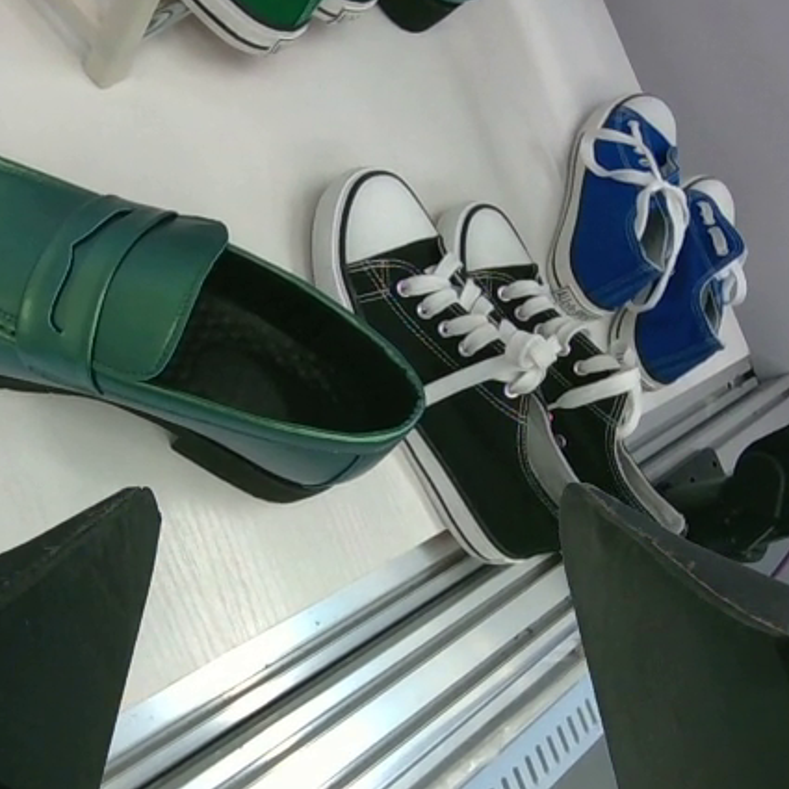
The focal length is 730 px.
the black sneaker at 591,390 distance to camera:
16.8 inches.
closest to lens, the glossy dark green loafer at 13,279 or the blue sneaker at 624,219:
The glossy dark green loafer.
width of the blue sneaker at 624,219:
3.6 inches.
